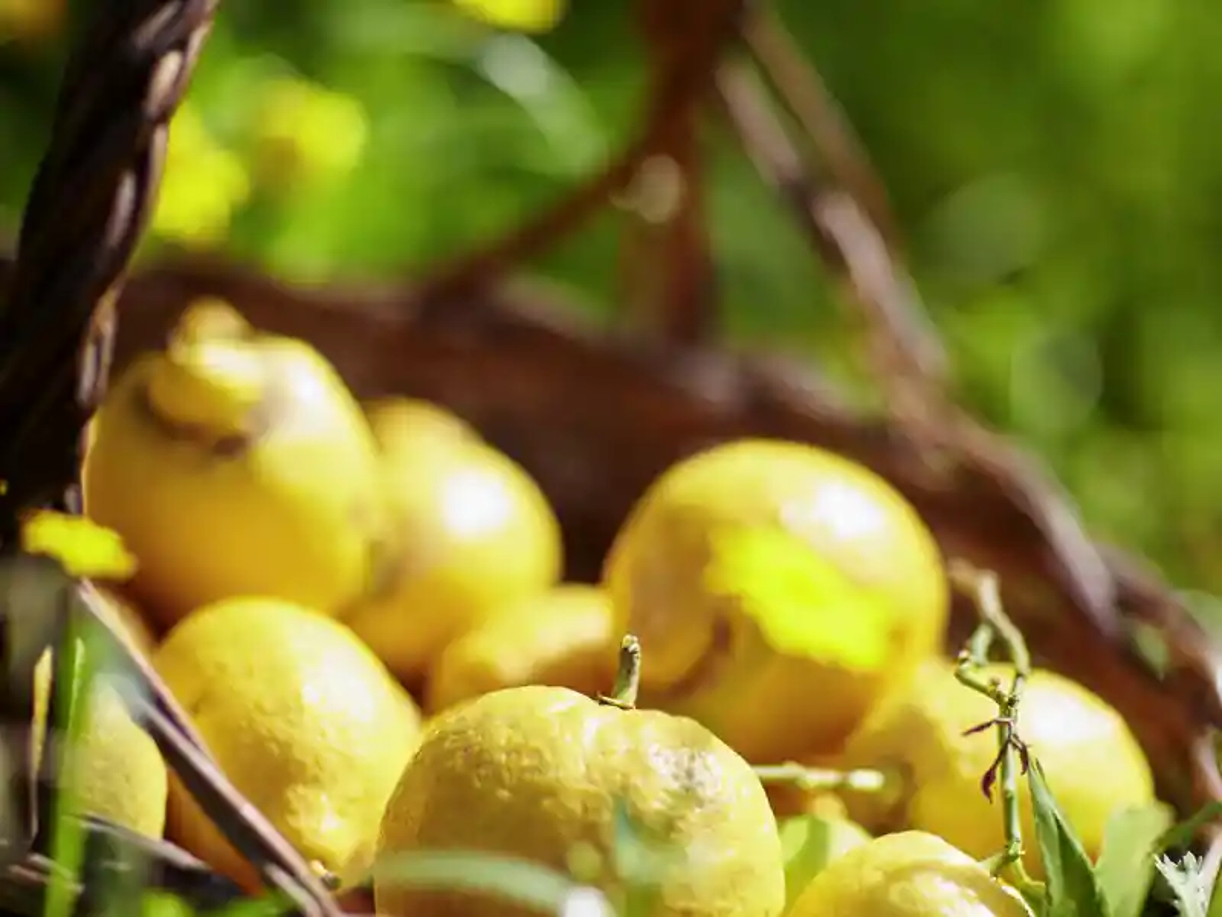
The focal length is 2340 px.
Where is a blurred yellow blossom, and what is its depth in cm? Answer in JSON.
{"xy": [197, 184], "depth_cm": 61.3}
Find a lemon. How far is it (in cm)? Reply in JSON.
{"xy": [775, 593], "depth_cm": 46.8}
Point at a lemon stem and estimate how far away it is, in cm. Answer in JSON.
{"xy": [1002, 699], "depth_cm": 39.2}
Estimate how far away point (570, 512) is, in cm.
63.6
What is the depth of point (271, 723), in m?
0.44
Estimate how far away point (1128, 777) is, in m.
0.46
